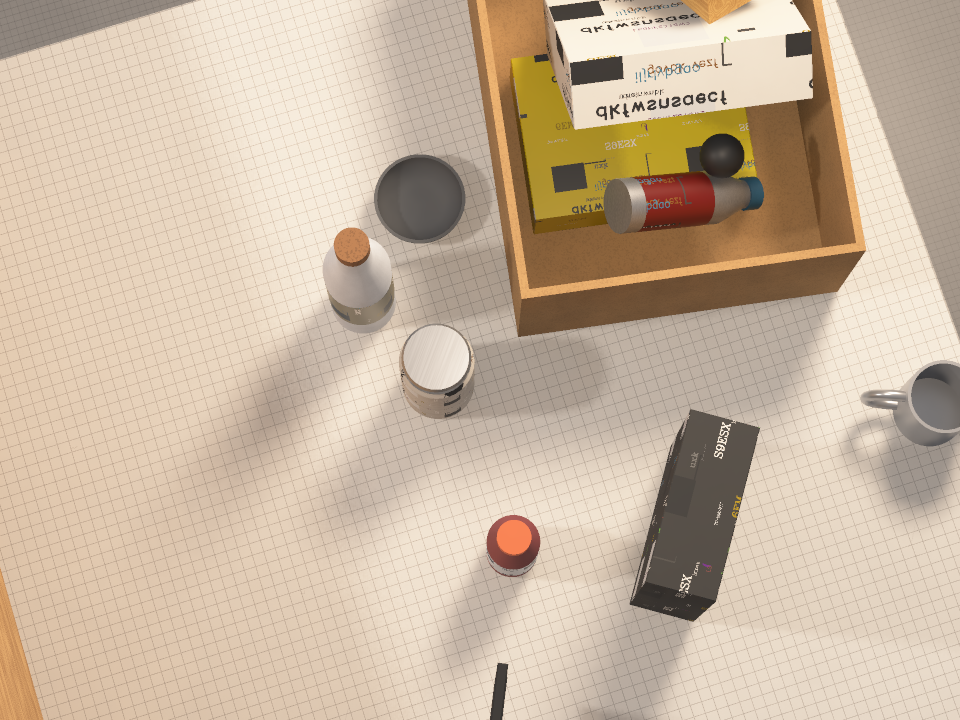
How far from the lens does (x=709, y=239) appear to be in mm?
2288

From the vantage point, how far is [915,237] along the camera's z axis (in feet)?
7.519

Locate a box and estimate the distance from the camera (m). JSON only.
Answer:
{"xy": [695, 516], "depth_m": 2.030}

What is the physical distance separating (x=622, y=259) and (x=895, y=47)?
1030mm

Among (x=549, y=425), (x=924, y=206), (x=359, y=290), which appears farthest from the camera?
(x=924, y=206)

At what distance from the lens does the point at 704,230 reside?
2289mm

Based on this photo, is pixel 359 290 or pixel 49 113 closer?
pixel 359 290

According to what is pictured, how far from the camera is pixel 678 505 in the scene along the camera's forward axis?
2.031 meters

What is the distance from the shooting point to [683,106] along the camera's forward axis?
210.8 cm

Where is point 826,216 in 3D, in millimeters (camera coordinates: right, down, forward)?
(316, -131, 2241)

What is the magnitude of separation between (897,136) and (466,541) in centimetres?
116.2

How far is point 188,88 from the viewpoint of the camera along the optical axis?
7.599 ft

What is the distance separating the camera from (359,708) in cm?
221.1

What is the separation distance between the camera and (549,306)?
7.071 ft

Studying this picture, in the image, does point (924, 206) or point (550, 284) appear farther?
point (924, 206)

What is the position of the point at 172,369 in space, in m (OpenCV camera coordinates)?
(-0.284, 0.009, 2.267)

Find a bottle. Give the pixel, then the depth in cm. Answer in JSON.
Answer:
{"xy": [512, 545], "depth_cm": 212.2}

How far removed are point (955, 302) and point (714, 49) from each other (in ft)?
3.691

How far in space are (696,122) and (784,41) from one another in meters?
0.176
